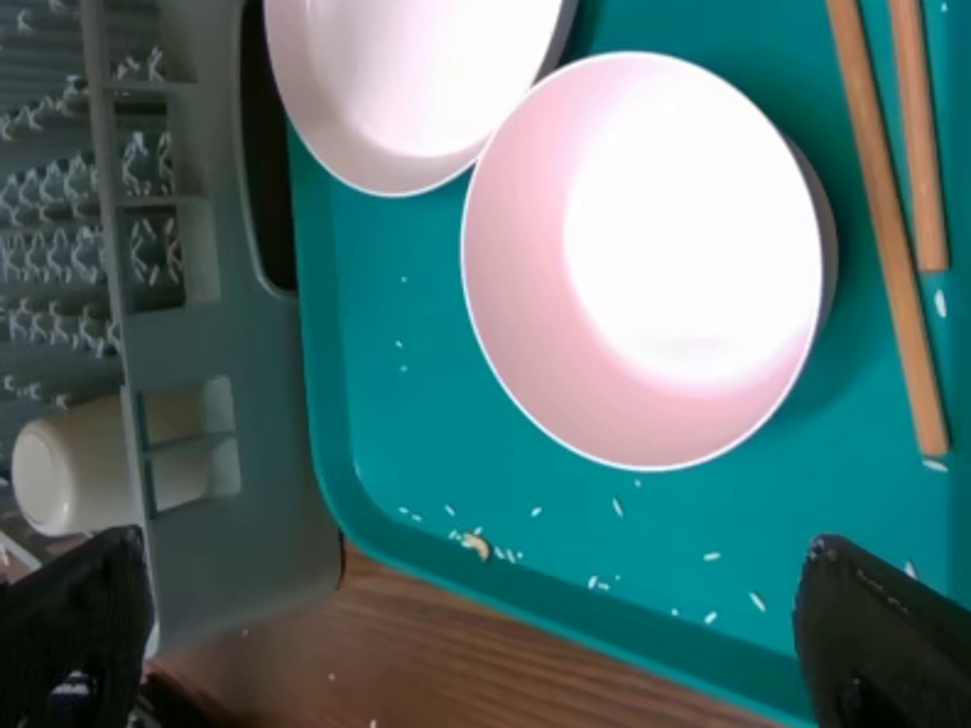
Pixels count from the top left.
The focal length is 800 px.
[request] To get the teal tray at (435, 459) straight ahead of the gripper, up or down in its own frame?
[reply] down
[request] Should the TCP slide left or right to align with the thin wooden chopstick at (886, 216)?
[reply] right
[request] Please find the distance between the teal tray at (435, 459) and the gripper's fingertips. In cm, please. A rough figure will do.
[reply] 27 centimetres
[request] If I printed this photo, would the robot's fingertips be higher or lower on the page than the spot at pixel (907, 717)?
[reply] higher
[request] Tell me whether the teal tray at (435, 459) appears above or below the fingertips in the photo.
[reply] above
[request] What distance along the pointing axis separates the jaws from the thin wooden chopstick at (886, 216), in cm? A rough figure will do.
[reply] 13 centimetres
